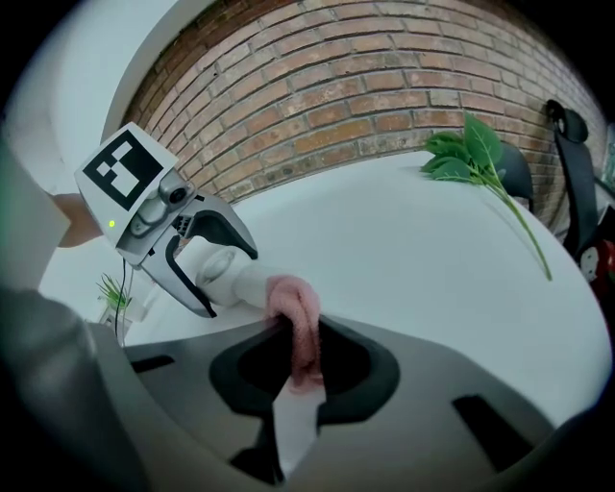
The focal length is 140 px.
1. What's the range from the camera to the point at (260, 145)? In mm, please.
It's roughly 389 mm from the lens.
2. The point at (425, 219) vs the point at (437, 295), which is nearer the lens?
The point at (437, 295) is in front.
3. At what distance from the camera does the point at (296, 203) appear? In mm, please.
307 mm from the camera.
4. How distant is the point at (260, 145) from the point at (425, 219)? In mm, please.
About 468 mm.
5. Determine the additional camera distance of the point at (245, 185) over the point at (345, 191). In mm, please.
223 mm, approximately.
